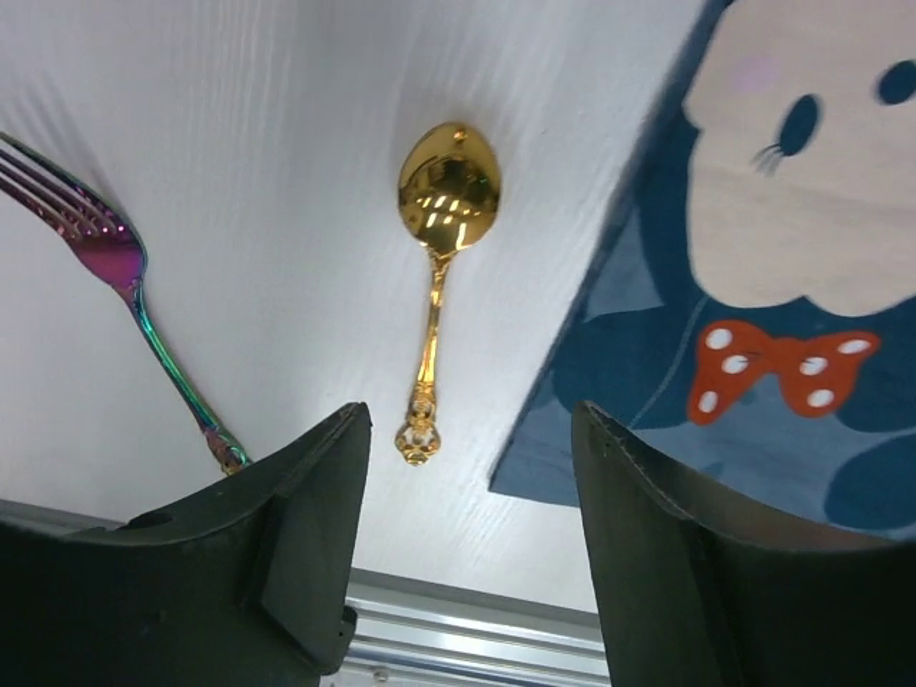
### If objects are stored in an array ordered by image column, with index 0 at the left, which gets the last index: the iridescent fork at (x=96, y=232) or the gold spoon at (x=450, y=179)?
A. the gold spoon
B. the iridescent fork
A.

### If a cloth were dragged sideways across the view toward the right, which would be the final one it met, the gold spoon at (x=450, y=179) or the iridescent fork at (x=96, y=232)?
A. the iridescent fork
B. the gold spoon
B.

